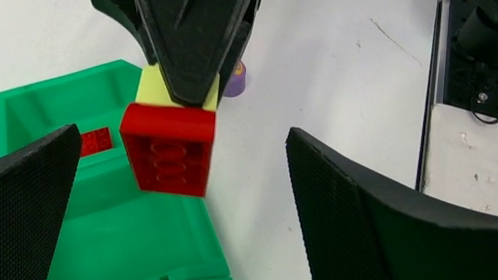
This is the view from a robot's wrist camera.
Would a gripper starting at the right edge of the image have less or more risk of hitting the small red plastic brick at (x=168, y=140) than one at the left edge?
less

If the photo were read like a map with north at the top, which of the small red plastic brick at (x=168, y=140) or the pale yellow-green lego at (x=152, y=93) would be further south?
the small red plastic brick

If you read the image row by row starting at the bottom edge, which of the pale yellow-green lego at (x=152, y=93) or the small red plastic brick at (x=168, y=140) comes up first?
the small red plastic brick

